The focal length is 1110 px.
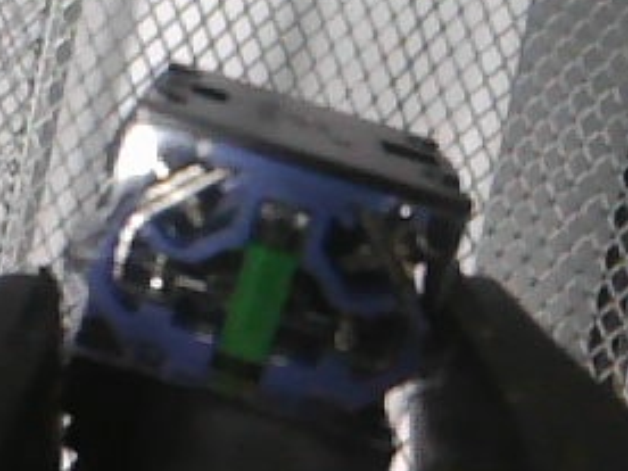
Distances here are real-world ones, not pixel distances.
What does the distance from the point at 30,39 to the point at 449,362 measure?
6.44 inches

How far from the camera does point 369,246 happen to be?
109mm

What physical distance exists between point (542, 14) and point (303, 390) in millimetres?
157

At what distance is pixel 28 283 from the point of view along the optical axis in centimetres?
11.8

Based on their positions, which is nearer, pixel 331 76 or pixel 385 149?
pixel 385 149

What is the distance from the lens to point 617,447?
8.8 cm

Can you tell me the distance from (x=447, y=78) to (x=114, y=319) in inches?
5.90

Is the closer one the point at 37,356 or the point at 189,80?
the point at 37,356

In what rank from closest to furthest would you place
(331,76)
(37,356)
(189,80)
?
(37,356) < (189,80) < (331,76)

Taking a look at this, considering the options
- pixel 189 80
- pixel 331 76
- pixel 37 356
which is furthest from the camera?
pixel 331 76

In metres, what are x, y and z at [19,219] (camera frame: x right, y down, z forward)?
(-0.067, -0.003, 0.251)

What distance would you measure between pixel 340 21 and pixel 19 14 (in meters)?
0.072

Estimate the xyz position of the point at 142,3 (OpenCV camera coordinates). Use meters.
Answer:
(-0.038, -0.052, 0.245)

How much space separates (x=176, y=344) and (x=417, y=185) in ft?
0.093

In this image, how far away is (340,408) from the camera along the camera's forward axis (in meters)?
0.112

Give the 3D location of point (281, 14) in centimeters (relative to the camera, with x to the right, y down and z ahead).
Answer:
(-0.7, -4.9, 24.5)

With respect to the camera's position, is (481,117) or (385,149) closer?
(385,149)

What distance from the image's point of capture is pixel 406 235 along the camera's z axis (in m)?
0.111

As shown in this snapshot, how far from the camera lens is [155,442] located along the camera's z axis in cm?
11.2

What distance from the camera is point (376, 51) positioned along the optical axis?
0.245m

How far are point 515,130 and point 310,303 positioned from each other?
0.148m

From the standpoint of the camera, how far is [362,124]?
0.129 meters

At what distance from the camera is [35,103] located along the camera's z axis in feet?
0.812
